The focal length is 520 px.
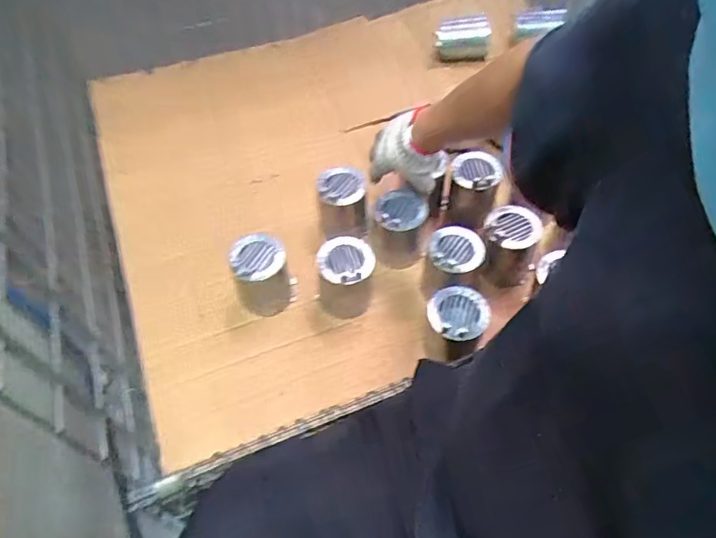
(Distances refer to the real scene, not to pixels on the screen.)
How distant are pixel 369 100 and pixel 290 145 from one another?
0.319 meters

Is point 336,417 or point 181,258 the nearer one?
point 336,417

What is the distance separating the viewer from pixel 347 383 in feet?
2.684

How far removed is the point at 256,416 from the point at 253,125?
562 millimetres

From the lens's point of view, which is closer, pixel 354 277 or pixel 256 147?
pixel 354 277

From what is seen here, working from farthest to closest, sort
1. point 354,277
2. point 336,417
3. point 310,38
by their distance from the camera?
point 310,38 → point 354,277 → point 336,417

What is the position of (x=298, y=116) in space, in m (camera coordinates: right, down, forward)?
(-0.126, -0.323, 1.102)

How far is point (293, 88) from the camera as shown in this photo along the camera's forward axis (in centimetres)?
108.9

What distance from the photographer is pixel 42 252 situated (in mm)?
574

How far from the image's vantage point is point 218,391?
2.592ft

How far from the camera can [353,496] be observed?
0.518 m

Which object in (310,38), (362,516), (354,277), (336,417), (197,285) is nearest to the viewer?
(362,516)

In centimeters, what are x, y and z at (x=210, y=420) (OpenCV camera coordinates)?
(-21.7, 22.4, 76.6)

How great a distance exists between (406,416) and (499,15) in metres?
1.060

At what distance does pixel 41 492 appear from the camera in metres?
0.690

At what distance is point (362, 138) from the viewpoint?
1209 millimetres

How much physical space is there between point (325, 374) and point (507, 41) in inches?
37.67

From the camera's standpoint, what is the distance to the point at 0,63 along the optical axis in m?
0.675

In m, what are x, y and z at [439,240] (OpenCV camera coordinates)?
(0.128, -0.045, 0.816)

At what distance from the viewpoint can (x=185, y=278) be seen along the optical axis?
0.927 meters

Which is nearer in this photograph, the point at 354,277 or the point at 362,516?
the point at 362,516

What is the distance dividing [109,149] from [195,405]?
575mm

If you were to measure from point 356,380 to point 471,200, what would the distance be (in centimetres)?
38.7
